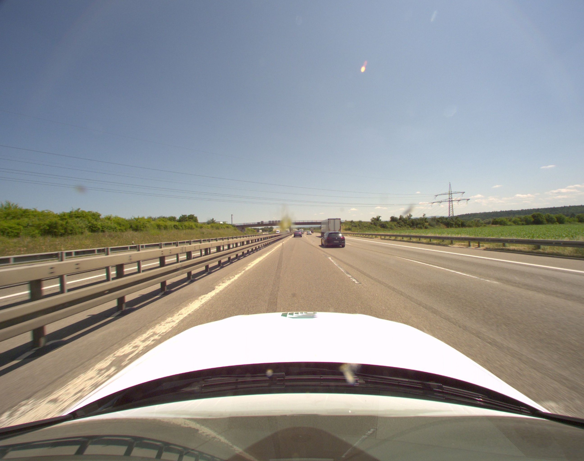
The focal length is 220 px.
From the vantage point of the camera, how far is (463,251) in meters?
13.8

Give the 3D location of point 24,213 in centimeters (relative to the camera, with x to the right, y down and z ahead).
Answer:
(-3227, -183, 2600)

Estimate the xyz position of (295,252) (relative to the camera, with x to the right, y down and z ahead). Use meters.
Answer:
(-0.08, 1.61, 15.38)

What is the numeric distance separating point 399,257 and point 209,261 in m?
9.31

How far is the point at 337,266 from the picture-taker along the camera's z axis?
29.2ft

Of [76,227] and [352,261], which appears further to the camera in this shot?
[76,227]

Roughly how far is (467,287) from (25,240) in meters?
38.6

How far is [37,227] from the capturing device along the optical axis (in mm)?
25644

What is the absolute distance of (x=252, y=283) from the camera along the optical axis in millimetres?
6323

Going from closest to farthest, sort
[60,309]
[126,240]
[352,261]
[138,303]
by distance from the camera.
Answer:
[60,309]
[138,303]
[352,261]
[126,240]

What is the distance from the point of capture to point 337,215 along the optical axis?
44208 mm

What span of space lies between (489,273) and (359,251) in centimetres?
851

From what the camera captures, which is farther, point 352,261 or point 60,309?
point 352,261

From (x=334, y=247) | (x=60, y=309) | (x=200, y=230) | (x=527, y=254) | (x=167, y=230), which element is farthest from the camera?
(x=200, y=230)

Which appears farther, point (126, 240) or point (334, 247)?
point (126, 240)

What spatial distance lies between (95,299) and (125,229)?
45726 mm

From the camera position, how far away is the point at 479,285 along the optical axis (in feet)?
18.7

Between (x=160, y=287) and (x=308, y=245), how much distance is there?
1610 centimetres

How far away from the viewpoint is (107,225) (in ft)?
118

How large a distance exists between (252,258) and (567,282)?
11.7 m

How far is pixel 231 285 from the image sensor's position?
6.11m

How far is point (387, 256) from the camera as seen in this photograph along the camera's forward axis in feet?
40.1

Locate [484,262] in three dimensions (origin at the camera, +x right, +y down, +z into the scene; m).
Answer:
(8.17, 1.41, 9.48)
